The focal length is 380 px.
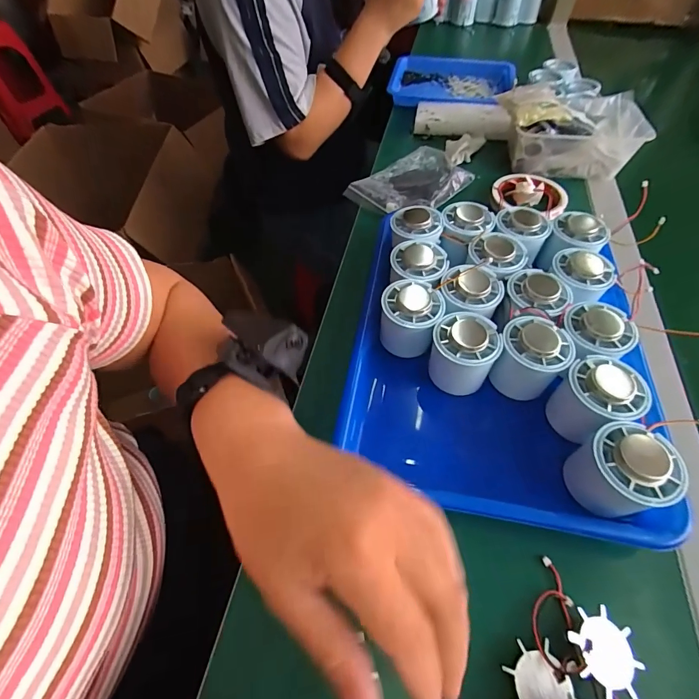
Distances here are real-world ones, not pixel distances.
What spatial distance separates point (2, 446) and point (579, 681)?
32.3cm

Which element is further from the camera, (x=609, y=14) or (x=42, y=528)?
(x=609, y=14)

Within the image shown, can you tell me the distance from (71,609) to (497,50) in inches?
47.85

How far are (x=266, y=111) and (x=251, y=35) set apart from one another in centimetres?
9.1

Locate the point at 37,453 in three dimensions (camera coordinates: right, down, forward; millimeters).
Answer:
(-134, 45, 162)

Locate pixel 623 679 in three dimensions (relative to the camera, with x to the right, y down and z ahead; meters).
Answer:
(0.159, 0.190, 0.217)

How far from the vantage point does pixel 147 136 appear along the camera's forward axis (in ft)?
4.347

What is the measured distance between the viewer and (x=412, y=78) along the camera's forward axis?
2.356 ft

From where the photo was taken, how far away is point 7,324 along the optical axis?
0.486 feet

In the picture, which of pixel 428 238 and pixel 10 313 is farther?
pixel 428 238

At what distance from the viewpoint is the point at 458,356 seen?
29.8 cm

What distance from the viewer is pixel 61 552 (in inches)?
6.56

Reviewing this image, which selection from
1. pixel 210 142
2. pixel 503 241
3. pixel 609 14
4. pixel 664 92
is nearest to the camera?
pixel 503 241

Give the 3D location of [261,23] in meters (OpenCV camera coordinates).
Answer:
(-0.120, -0.446, 0.514)

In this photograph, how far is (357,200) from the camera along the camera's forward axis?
0.500 metres

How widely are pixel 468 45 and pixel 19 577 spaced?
3.925 ft

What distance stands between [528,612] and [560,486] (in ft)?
0.331

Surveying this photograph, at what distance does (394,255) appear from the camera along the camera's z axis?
36.4 centimetres

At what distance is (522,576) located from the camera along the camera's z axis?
25.6 centimetres

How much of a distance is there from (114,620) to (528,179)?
59.4cm

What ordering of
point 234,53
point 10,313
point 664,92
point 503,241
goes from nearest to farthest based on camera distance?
point 10,313 < point 503,241 < point 234,53 < point 664,92

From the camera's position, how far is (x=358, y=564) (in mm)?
149

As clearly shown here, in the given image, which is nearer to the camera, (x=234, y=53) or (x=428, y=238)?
(x=428, y=238)
